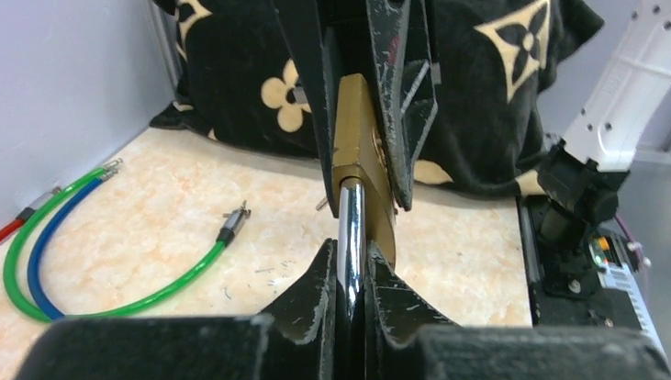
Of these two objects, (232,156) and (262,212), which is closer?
(262,212)

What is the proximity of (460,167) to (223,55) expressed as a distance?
0.414m

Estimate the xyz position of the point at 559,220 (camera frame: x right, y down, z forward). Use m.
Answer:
(0.290, 0.040, 0.499)

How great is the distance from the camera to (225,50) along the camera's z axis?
642mm

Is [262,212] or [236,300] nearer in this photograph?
[236,300]

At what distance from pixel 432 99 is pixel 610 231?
1.641 feet

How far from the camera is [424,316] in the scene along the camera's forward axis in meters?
0.078

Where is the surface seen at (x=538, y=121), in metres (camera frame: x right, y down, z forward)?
(0.331, -0.112, 0.634)

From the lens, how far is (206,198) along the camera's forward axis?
63.3 cm

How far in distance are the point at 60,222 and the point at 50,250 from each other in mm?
54

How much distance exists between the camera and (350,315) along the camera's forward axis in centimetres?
8.7

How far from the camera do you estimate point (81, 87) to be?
27.13 inches

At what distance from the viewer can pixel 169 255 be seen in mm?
540

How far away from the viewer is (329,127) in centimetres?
15.6

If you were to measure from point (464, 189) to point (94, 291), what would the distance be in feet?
1.721

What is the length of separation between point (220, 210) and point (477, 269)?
38.2cm

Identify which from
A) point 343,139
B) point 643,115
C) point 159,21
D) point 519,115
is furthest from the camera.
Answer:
point 159,21

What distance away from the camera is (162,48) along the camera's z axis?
0.849 meters

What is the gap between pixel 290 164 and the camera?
70.5 centimetres

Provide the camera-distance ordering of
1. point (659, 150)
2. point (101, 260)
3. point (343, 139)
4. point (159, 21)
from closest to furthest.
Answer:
point (343, 139) < point (101, 260) < point (659, 150) < point (159, 21)

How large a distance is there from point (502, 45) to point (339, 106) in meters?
0.485

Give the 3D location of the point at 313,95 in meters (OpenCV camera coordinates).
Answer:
(-0.009, -0.038, 0.159)

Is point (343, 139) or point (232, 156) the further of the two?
point (232, 156)
